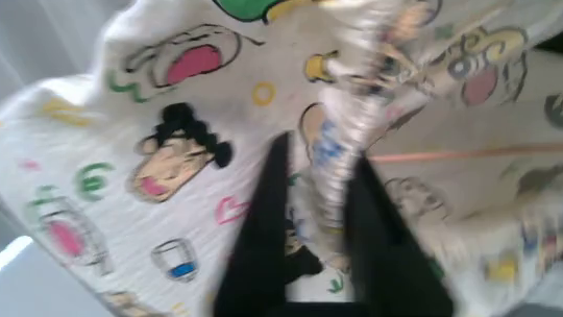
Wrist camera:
(1) What is the distance between the camera and the spot at 83,15 (centimetres)? Format: JSON
Solution: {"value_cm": 75.4}
(2) What's the camera depth reading for the spot at 103,15 (centimetres)? Format: JSON
Solution: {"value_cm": 76.5}
(3) How far away from the viewer does the spot at 555,314 sit (centimetres)? Format: JSON
Solution: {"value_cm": 68.8}
(4) Looking at this photo, what's the depth of the spot at 55,274 (centimetres)? Format: JSON
Solution: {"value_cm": 107.5}
